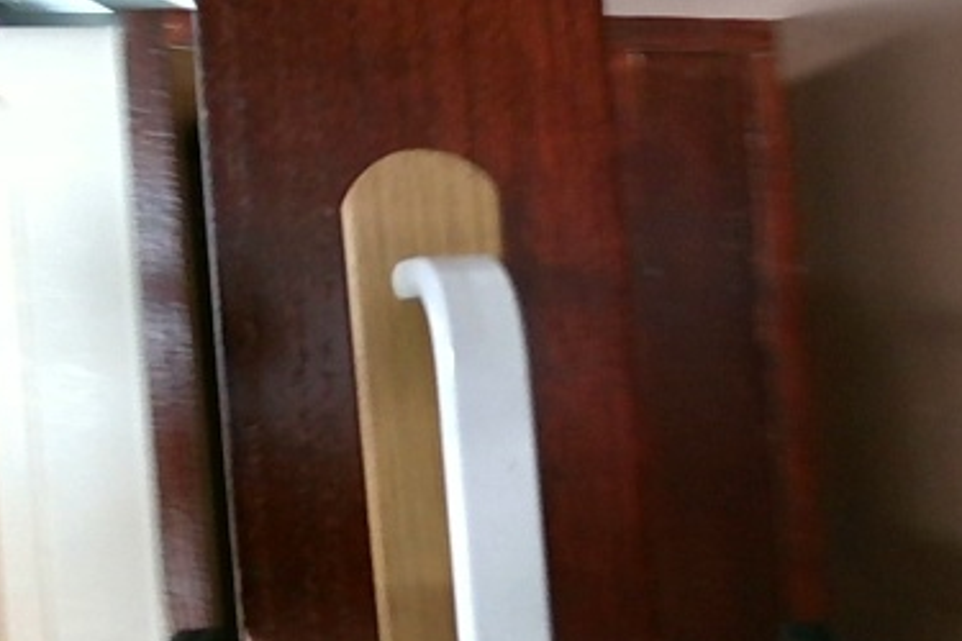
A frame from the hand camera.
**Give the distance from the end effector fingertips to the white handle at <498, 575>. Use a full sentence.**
From the end effector fingertips to the white handle at <498, 575> it is 0.5 in.

